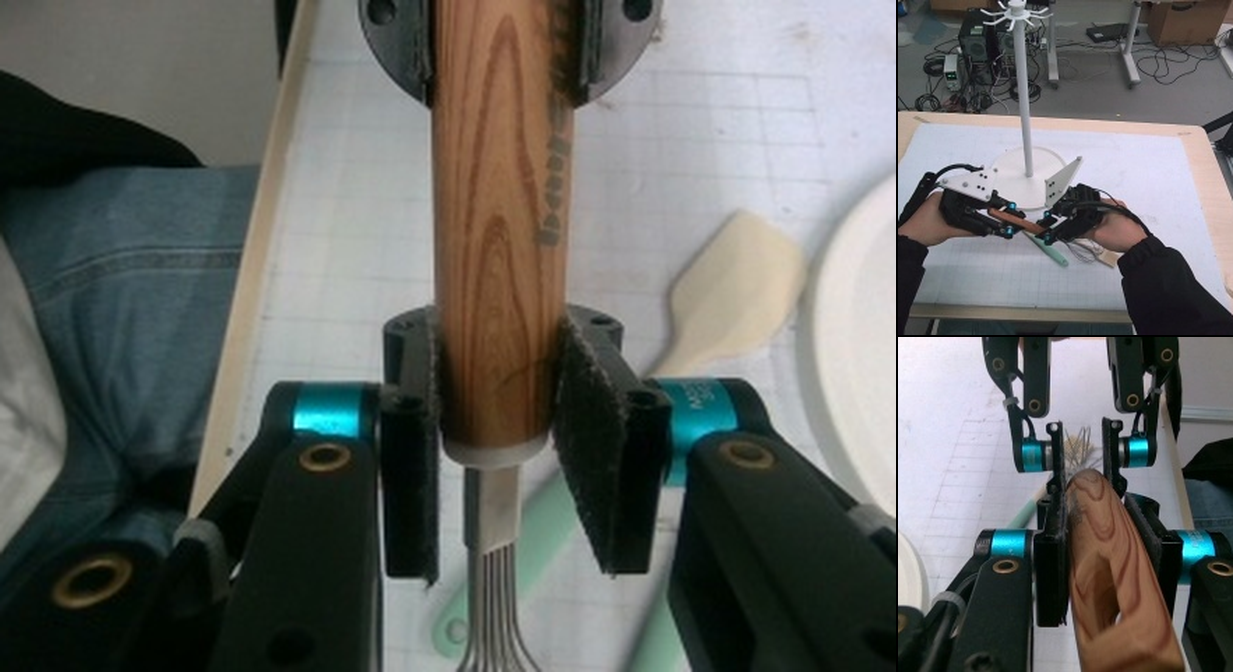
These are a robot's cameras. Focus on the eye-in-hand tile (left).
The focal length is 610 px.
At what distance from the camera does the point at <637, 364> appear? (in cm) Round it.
roughly 24 cm
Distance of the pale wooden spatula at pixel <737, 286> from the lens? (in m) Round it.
roughly 0.24 m
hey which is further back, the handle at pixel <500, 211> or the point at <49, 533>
the point at <49, 533>
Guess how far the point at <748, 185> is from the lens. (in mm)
roughly 266 mm
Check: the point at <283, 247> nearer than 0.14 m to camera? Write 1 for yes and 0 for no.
0
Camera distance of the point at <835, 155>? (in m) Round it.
roughly 0.27 m
